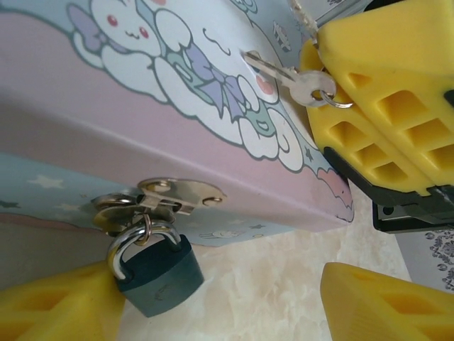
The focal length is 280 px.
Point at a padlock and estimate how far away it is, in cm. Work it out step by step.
Location: (163, 275)
Endpoints: (121, 291), (187, 239)
Size in the image = sqrt((187 - 121)^2 + (291 - 239)^2) = 84 px
True size: about 2.3 cm
Depth = focal length * true size / size in the image = 280 * 2.3 / 84 = 7.7 cm
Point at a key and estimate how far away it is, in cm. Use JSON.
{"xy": [303, 84], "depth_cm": 8.7}
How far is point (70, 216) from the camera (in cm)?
8.5
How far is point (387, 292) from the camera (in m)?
0.07
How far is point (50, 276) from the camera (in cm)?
7.8
